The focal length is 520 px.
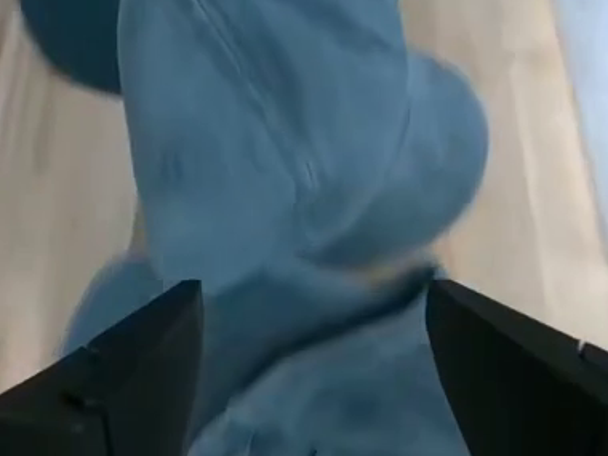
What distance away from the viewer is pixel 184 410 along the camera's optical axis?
9.1 cm

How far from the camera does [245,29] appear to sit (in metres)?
0.152

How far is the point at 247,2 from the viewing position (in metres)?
0.152

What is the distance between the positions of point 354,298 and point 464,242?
107 mm

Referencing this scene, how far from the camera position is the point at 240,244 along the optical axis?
0.171 m

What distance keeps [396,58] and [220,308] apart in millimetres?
124

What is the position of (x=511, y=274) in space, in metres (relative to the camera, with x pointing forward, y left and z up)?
(0.292, -0.113, -0.025)

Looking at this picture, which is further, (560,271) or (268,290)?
(560,271)

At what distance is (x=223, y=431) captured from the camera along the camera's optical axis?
222mm

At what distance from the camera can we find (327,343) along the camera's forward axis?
0.706 ft

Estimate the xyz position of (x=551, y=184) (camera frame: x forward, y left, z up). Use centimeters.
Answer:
(31.3, -14.5, 2.6)

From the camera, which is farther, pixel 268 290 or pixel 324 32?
pixel 268 290

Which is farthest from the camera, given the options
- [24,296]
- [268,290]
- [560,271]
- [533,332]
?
[560,271]

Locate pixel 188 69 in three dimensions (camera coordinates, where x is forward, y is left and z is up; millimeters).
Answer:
(150, 34, 47)

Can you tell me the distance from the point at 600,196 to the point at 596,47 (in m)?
0.109

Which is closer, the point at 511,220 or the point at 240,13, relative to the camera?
the point at 240,13

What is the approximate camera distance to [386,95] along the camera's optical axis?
17.8 cm

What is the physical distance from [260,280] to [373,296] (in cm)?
4.7

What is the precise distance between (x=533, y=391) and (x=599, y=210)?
0.908 ft

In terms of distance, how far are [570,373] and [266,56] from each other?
4.73 inches

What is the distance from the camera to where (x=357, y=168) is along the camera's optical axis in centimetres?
17.6

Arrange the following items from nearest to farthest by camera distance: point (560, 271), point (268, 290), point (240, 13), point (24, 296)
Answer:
point (240, 13)
point (268, 290)
point (24, 296)
point (560, 271)

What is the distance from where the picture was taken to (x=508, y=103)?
0.327 metres
